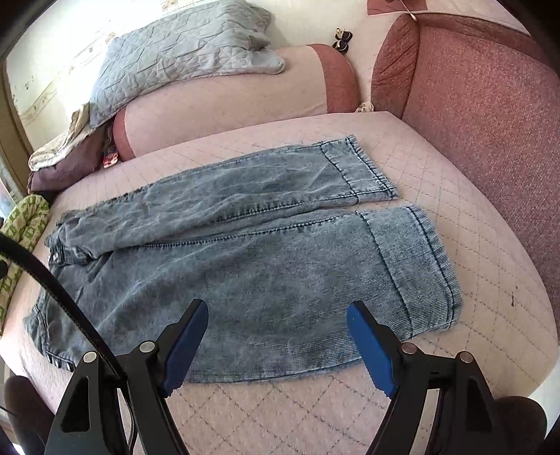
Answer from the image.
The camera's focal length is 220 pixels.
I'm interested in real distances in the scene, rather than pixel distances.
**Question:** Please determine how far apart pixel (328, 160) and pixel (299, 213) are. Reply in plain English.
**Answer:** The distance separating pixel (328, 160) and pixel (299, 213) is roughly 13 centimeters.

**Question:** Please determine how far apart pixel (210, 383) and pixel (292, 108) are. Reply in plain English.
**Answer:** The distance separating pixel (210, 383) and pixel (292, 108) is roughly 59 centimeters.

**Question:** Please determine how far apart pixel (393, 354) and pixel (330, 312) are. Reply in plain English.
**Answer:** The distance separating pixel (393, 354) and pixel (330, 312) is roughly 10 centimeters.

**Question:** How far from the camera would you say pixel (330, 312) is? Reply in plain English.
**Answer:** Looking through the camera, pixel (330, 312) is about 16 centimeters away.

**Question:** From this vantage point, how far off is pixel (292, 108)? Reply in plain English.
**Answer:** The camera is separated from pixel (292, 108) by 52 centimeters.

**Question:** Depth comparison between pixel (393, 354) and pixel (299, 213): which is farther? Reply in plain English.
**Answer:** Between pixel (393, 354) and pixel (299, 213), the greater distance from the camera belongs to pixel (299, 213).

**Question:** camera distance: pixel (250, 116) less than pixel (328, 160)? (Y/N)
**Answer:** N

